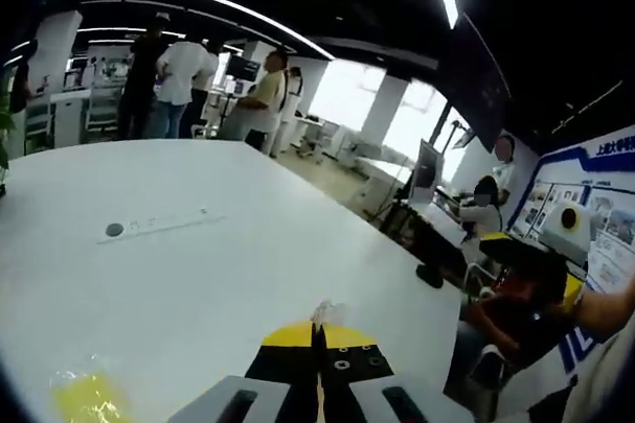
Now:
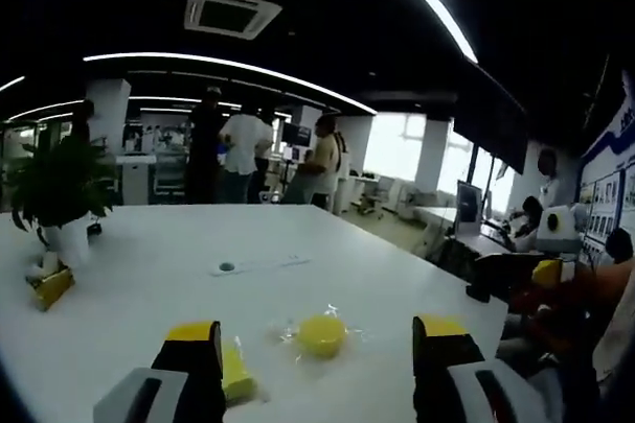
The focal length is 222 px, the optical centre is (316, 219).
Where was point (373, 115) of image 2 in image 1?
[330, 60]
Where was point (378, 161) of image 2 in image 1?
[325, 106]
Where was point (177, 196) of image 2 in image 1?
[109, 132]
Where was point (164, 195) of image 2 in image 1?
[96, 132]
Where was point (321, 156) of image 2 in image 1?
[265, 92]
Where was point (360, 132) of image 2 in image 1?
[313, 75]
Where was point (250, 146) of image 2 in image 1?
[188, 76]
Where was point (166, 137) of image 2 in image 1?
[111, 69]
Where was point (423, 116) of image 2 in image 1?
[382, 70]
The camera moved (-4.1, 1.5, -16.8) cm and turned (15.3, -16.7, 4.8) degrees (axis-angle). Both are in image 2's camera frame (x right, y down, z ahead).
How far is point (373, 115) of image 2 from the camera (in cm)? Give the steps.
In image 1: (330, 60)
Lens distortion: too large to triangulate
Depth ≈ 577.0 cm
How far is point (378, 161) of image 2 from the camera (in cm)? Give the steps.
In image 1: (325, 106)
Lens distortion: too large to triangulate
Depth ≈ 569.9 cm
